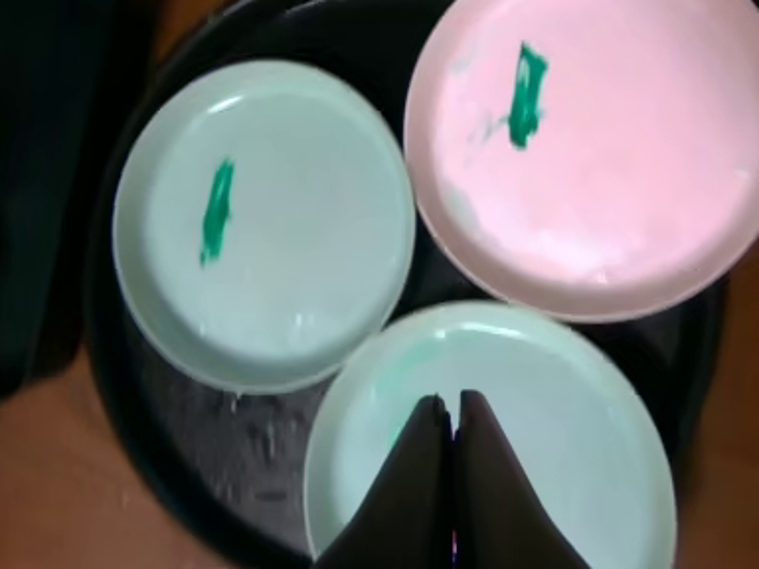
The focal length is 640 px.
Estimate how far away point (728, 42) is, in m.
0.28
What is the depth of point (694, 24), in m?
0.29
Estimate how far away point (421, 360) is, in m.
0.34
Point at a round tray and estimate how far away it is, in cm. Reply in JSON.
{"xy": [340, 16], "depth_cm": 37.0}
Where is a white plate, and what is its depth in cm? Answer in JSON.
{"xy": [261, 293], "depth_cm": 37.0}
